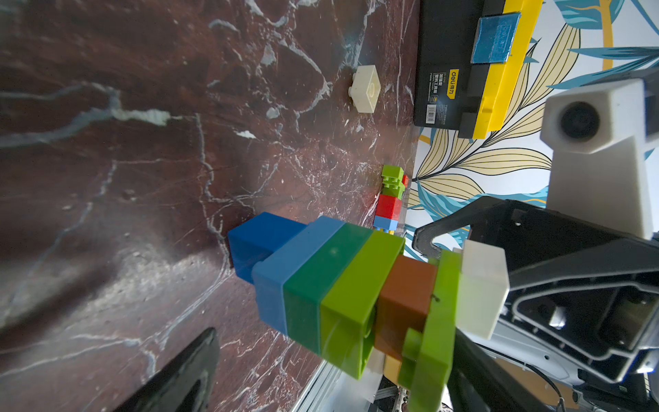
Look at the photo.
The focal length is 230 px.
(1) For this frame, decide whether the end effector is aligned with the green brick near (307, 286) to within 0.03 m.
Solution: Yes.
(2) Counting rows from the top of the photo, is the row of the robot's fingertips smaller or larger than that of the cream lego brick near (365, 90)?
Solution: Larger.
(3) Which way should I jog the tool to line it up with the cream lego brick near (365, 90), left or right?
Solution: Right.
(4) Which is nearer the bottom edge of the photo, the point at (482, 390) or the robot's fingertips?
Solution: The point at (482, 390).
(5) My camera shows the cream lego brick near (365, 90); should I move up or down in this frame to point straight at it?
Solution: Up.
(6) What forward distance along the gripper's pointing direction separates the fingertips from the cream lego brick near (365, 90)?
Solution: Approx. 0.200 m.
